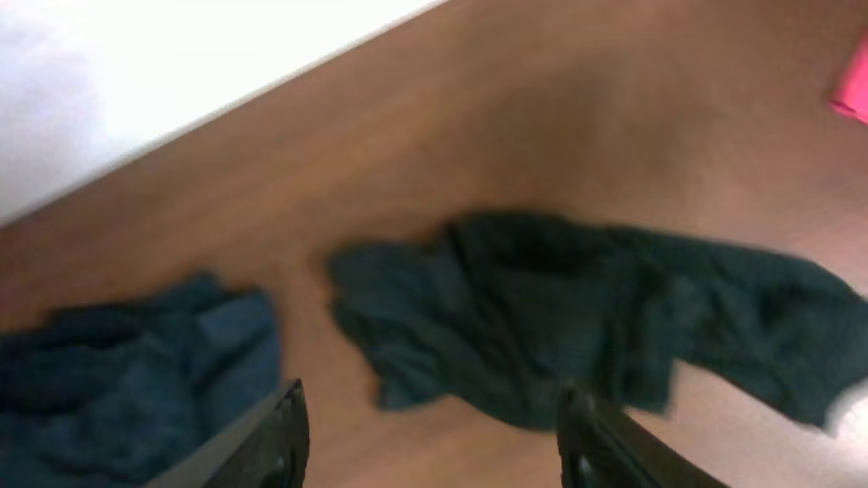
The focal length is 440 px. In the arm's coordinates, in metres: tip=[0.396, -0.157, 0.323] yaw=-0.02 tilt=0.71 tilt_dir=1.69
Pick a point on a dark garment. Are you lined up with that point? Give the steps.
Dark garment: at (133, 377)
Spot straight below the gripper: (472, 364)
Error right in the image ~ -0.288 m
Error up in the image ~ -0.014 m
Image right, in the arm's axes = (cos(yaw), sin(yaw)) = (cos(-0.02), sin(-0.02)) = (1.000, -0.020)
Image up, in the arm's axes = (-sin(yaw), cos(yaw)) = (0.020, 1.000)
Move = error right * image right + error up * image up = -0.288 * (1.000, -0.020) + (-0.014) * (0.020, 1.000) = (-0.288, -0.008) m
New position = tip + move = (0.396, -0.157) + (-0.288, -0.008) = (0.108, -0.165) m
Length of the move = sqrt((-0.288)**2 + (-0.008)**2) = 0.288 m
Lined up (within 0.02 m)? 0.288 >= 0.02, so no
